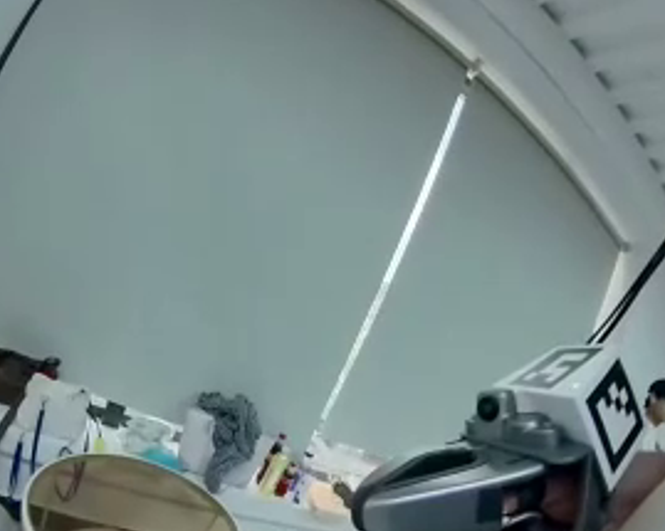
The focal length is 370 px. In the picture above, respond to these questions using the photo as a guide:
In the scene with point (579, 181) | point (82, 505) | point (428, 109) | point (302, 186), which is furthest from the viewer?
point (579, 181)

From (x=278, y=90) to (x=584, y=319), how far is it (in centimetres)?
230.2

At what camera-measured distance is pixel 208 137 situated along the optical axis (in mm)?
1403

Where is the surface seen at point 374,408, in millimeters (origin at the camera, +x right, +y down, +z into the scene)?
(211, 669, 1676)

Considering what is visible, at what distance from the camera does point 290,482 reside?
4.438 feet

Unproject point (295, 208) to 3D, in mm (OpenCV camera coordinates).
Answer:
(-146, -231, 1529)

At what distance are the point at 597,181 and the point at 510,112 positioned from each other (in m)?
0.775

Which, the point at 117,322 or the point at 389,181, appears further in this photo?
the point at 389,181

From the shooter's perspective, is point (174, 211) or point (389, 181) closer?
point (174, 211)

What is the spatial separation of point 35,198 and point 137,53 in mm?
674

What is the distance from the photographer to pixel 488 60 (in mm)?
1911

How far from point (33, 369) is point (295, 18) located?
5.805ft

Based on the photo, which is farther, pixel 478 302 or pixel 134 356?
pixel 478 302

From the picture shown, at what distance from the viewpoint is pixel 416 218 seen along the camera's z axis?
1758 millimetres

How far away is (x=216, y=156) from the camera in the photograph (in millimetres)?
1412

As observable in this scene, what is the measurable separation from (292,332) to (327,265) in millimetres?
314

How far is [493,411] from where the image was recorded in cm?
23.0

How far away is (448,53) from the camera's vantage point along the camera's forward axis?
1865mm

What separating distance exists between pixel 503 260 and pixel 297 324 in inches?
46.49

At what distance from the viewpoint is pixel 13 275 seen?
3.634 feet

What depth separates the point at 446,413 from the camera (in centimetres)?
184.9

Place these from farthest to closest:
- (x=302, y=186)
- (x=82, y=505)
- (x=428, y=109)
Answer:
1. (x=428, y=109)
2. (x=302, y=186)
3. (x=82, y=505)

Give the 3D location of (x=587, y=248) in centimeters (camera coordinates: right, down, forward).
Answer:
(166.5, -17.7, 230.1)
